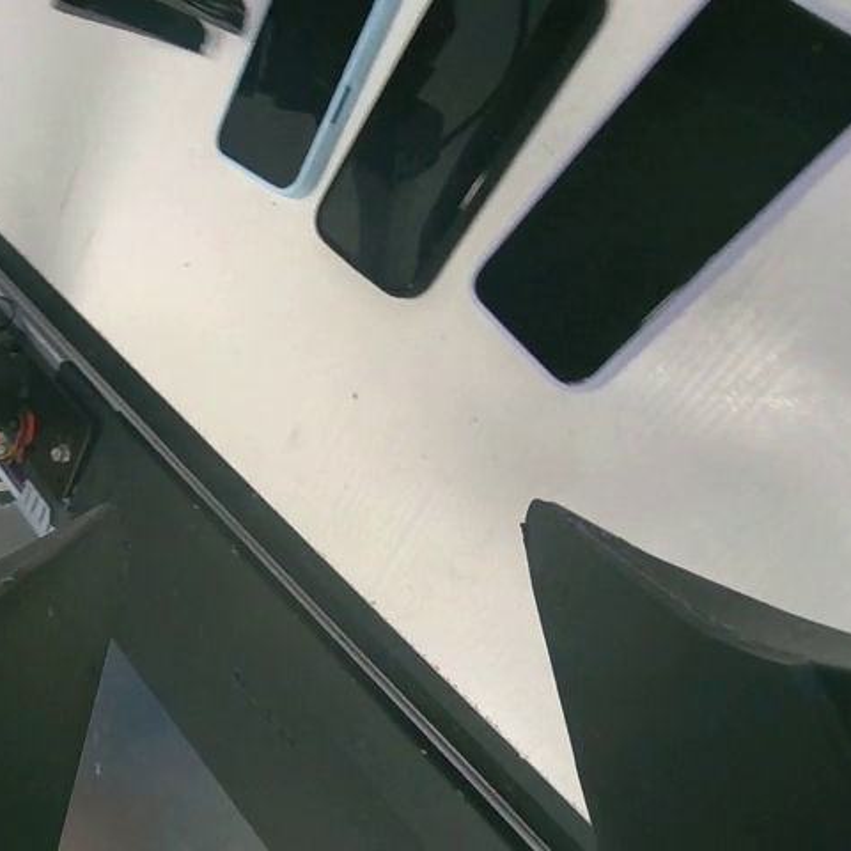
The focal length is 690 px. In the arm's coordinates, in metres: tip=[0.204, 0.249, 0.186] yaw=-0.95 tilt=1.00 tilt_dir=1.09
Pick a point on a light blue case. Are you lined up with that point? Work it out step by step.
Light blue case: at (351, 75)
Going straight down, the gripper lands at: (567, 464)
Offset right in the picture ≈ -0.103 m
Offset up in the picture ≈ 0.188 m
Picture right, in the arm's axes = (cos(yaw), sin(yaw)) = (cos(-0.95), sin(-0.95)) = (0.582, -0.813)
Picture up, in the arm's axes = (-sin(yaw), cos(yaw)) = (0.813, 0.582)
Move = offset right × picture right + offset up × picture up = -0.103 × (0.582, -0.813) + 0.188 × (0.813, 0.582) = (0.093, 0.193) m
New position = tip + move = (0.204, 0.249) + (0.093, 0.193) = (0.297, 0.442) m
Length of the move = √(0.093² + 0.193²) = 0.214 m
Lined up (within 0.02 m)? 0.214 ≥ 0.02, so no
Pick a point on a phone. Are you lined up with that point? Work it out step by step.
Phone: at (312, 57)
Going straight down, the gripper lands at: (567, 464)
Offset right in the picture ≈ -0.126 m
Offset up in the picture ≈ 0.202 m
Picture right, in the arm's axes = (cos(yaw), sin(yaw)) = (cos(-0.95), sin(-0.95)) = (0.582, -0.813)
Picture up, in the arm's axes = (-sin(yaw), cos(yaw)) = (0.813, 0.582)
Move = offset right × picture right + offset up × picture up = -0.126 × (0.582, -0.813) + 0.202 × (0.813, 0.582) = (0.091, 0.220) m
New position = tip + move = (0.204, 0.249) + (0.091, 0.220) = (0.295, 0.469) m
Length of the move = √(0.091² + 0.220²) = 0.238 m
Lined up (within 0.02 m)? 0.238 ≥ 0.02, so no
